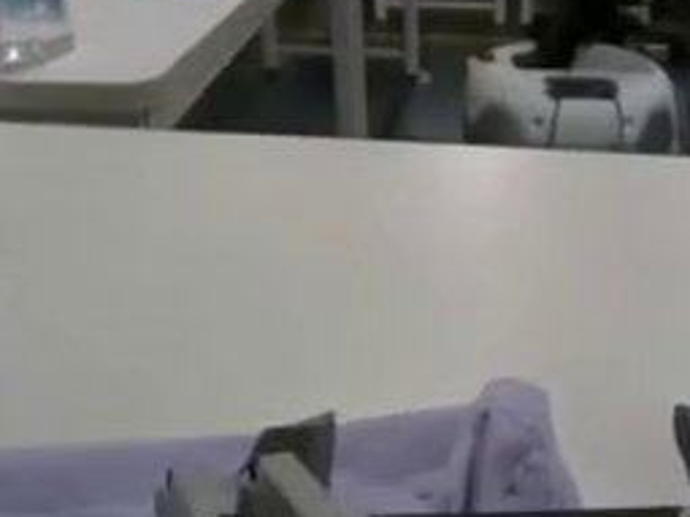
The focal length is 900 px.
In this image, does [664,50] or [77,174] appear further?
[664,50]

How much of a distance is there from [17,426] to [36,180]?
23.4 centimetres

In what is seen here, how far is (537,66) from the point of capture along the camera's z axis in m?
2.388

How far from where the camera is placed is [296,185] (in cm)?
54.9

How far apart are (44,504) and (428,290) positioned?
0.627ft

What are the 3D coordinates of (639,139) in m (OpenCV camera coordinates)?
(0.741, -0.302, 2.180)

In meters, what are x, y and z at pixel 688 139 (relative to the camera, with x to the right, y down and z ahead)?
(1.031, -0.363, 2.578)

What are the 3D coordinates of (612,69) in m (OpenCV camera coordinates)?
(0.714, -0.508, 2.329)

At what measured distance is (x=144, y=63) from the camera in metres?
0.762

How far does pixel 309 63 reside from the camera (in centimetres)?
322.7

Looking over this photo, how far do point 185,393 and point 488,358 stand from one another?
0.413 feet

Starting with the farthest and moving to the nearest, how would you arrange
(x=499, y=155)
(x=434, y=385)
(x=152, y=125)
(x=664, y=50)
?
1. (x=664, y=50)
2. (x=152, y=125)
3. (x=499, y=155)
4. (x=434, y=385)

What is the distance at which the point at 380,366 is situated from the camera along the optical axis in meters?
0.387

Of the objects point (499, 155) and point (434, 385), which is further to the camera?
point (499, 155)

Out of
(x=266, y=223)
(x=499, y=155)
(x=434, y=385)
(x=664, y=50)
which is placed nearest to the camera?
(x=434, y=385)

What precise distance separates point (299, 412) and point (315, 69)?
2.888 m

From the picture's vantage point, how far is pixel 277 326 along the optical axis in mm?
420

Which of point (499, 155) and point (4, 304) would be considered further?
point (499, 155)

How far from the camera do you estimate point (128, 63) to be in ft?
2.505

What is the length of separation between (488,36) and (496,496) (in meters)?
3.348

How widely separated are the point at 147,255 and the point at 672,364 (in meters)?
0.269

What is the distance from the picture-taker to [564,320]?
1.336ft

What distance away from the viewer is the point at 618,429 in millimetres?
340
